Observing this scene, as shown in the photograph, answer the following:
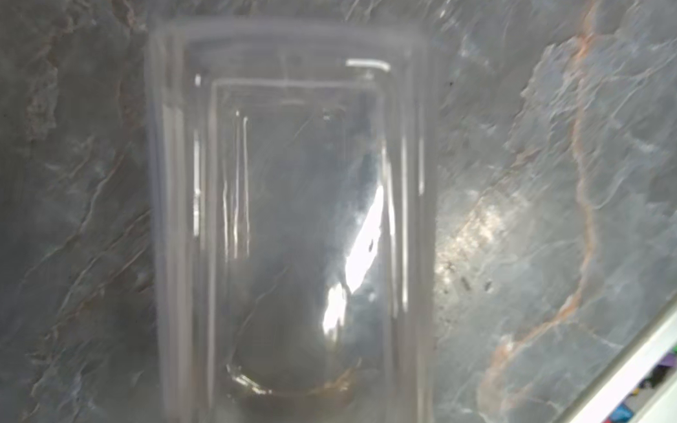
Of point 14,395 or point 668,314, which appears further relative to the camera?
point 668,314

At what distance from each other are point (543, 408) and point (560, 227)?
0.059 meters

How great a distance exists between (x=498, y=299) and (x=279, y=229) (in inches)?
3.01

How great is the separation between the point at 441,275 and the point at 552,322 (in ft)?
0.140

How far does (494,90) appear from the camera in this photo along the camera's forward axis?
141 mm

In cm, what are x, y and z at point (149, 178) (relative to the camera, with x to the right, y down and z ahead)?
(-5.7, -0.9, 13.3)

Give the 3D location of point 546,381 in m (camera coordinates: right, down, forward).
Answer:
(0.072, 0.055, 0.151)

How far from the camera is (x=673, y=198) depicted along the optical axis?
15.1 centimetres

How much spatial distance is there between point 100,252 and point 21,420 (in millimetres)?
54

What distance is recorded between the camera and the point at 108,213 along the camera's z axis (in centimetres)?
13.2

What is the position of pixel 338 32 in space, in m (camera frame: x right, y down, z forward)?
(0.000, -0.052, 0.135)

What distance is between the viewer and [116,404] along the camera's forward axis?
137 mm

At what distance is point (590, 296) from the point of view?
0.492 ft

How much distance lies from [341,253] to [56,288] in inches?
3.42

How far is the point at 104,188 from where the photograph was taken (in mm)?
132

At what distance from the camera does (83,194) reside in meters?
0.131

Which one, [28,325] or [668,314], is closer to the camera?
[28,325]

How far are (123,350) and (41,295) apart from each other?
0.028m

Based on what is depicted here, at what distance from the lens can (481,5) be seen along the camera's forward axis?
139 mm

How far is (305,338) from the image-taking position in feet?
0.461
